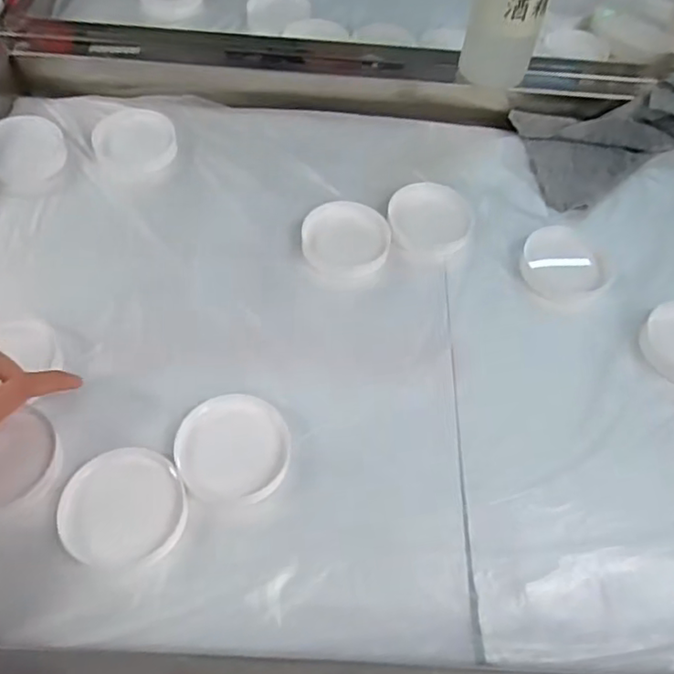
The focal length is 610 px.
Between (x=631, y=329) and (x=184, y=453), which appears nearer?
(x=184, y=453)

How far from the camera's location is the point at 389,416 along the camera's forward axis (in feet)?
1.509

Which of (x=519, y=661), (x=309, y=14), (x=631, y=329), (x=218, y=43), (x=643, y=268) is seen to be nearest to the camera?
(x=519, y=661)

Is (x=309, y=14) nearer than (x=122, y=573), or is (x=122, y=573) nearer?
(x=122, y=573)

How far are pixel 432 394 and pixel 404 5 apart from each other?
0.551m

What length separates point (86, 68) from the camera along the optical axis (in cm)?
65.4

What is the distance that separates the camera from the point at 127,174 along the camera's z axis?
0.582 metres

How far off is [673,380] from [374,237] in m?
0.272

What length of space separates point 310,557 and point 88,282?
294 mm

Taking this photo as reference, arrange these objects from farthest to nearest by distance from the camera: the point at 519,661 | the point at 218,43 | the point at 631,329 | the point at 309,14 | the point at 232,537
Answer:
the point at 309,14 → the point at 218,43 → the point at 631,329 → the point at 232,537 → the point at 519,661

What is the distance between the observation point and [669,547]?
418mm

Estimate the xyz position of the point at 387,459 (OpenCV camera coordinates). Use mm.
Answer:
(36, 88, 442)

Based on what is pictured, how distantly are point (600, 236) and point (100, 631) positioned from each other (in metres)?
0.523

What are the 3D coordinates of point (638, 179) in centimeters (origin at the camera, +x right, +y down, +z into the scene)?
(30.2, -15.8, 61.4)

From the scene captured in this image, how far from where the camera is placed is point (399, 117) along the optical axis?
0.662 metres

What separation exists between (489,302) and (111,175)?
0.368 metres

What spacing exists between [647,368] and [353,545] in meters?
0.284

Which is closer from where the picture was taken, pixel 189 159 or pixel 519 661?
pixel 519 661

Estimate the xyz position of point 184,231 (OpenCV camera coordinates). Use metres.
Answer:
(-0.137, -0.095, 0.553)

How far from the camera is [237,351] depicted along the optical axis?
1.603 ft

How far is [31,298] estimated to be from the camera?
1.645ft

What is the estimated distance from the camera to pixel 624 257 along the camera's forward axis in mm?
576

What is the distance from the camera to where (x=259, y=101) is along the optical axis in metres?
0.663
